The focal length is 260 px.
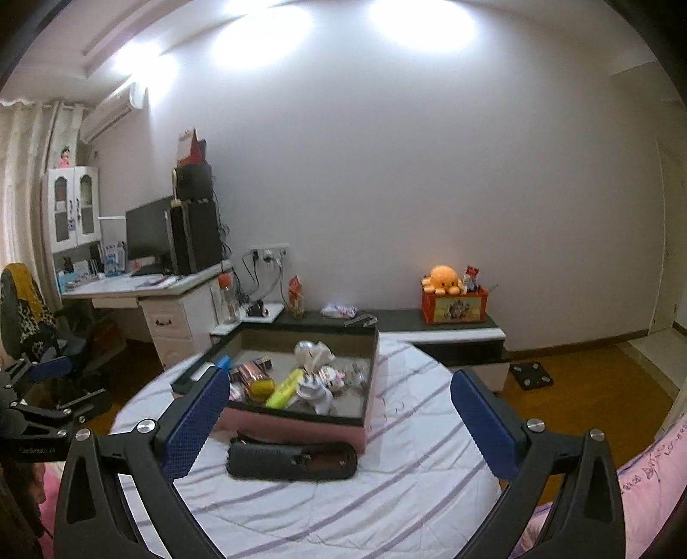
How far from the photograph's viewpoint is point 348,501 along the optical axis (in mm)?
204

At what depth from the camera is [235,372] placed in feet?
1.33

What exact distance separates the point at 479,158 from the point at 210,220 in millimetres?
1516

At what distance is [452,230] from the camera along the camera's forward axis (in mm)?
1307

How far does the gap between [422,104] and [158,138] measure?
1731 millimetres

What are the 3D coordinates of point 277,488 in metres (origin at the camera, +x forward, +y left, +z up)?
(0.221, 0.064, -0.204)

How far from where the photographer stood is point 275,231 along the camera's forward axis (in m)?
1.42

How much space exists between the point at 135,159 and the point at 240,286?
1.36 m

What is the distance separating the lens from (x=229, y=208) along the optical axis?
1.41m

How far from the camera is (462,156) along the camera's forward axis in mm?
1171

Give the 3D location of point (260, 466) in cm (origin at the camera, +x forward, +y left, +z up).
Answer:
(24.0, 8.6, -18.9)

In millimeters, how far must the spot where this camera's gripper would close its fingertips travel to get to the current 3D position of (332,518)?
182

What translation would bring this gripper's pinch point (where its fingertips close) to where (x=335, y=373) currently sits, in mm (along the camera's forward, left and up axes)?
(255, 5, -80)

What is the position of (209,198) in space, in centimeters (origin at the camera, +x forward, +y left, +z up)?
(128.3, 71.5, 53.7)

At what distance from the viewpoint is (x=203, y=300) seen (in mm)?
1203

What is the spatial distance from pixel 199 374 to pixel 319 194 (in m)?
1.18

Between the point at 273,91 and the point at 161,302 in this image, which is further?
the point at 273,91

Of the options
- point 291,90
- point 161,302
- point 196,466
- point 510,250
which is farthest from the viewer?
point 510,250

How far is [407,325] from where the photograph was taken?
49.95 inches

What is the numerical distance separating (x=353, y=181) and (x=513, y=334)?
1.36 meters

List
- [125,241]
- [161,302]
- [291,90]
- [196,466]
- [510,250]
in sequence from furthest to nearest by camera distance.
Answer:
[125,241]
[510,250]
[291,90]
[161,302]
[196,466]

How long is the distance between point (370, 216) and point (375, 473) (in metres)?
1.26

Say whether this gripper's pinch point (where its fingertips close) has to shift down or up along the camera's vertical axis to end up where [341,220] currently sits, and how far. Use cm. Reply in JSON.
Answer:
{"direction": "up", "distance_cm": 43.0}

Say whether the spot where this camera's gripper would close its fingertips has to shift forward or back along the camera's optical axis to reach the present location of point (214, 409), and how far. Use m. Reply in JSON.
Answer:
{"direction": "back", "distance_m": 0.042}

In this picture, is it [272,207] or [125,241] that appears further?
[125,241]

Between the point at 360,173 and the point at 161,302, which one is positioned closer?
the point at 161,302

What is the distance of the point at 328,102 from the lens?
116.0cm
